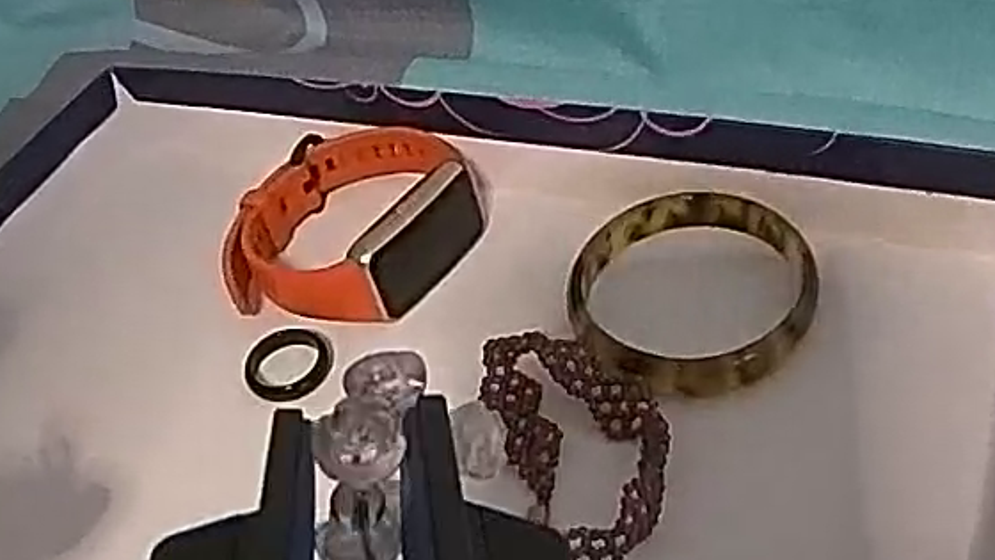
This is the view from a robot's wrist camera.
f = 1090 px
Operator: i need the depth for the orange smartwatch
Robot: 27.8 cm
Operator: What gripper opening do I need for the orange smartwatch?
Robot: 6.8 cm
